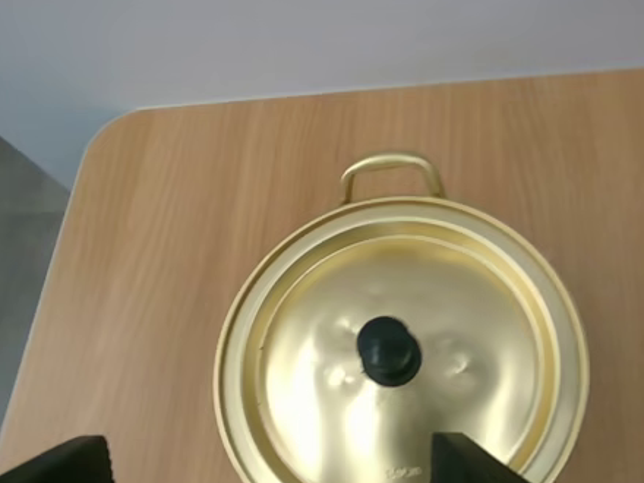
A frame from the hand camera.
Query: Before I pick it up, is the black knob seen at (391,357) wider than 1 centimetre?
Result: yes
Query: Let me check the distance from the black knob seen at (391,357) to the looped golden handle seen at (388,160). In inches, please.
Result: 4.1 inches
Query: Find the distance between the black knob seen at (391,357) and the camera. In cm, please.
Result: 23.7 centimetres
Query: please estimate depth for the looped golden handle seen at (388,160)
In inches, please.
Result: 11.0 inches
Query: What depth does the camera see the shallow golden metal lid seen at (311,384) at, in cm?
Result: 26.9 centimetres
